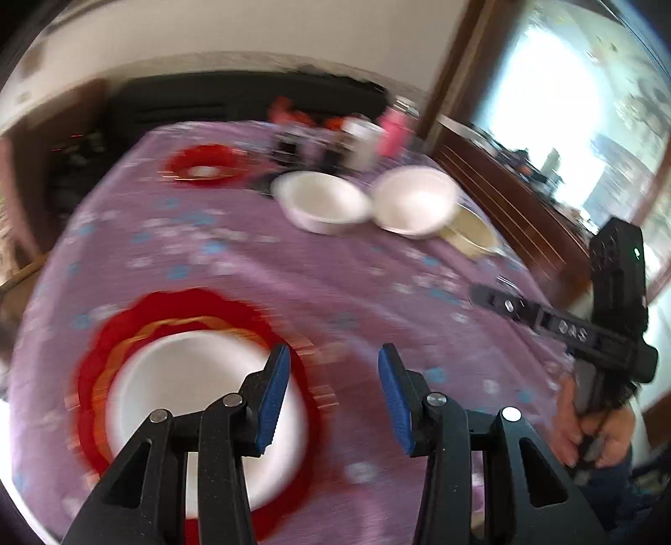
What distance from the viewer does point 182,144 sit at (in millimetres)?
461

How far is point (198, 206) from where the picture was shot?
0.334 m

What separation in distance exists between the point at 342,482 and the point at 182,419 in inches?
6.31

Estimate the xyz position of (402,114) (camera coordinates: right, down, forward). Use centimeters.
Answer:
(18.3, -45.3, 57.1)

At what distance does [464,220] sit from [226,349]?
50.9 cm

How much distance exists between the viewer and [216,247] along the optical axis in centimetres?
29.2

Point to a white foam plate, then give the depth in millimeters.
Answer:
(189,386), 155 millimeters

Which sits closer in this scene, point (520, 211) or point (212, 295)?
point (212, 295)

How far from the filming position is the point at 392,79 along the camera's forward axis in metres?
1.418

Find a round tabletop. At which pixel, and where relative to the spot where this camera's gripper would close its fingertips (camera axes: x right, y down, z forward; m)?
[294,285], offset (-0.045, -0.031, 0.158)

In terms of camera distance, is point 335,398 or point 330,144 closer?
point 335,398

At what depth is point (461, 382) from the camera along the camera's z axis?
26.0 centimetres

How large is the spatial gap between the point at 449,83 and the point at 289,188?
172.2 centimetres

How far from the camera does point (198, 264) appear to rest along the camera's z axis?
27.2 centimetres

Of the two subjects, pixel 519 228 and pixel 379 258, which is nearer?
pixel 379 258

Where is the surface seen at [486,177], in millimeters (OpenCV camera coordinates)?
(759, -523, 1051)

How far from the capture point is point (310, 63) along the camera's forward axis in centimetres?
123.0

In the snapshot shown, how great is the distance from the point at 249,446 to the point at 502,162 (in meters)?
1.419

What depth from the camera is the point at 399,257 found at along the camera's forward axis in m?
0.375
